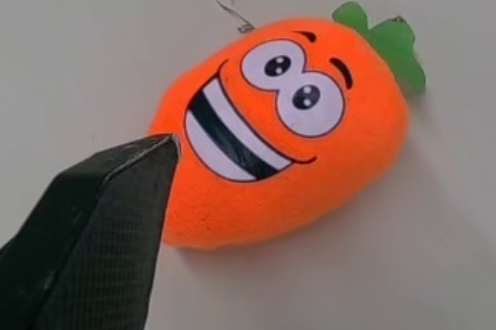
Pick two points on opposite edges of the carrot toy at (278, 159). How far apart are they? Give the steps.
True size ≈ 6.0 cm
Endpoints: (223, 48), (309, 221)
Size in pixels = √((309 - 223)² + (221 - 48)²) = 193 px
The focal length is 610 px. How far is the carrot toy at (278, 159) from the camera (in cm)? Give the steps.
Distance from the camera = focal length × true size / size in pixels = 610 × 6.0 / 193 = 19.0 cm
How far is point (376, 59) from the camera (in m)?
0.20
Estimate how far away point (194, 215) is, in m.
0.17
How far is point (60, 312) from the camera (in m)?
0.06
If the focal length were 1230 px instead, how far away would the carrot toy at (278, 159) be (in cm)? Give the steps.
Distance from the camera = focal length × true size / size in pixels = 1230 × 6.0 / 193 = 38.2 cm
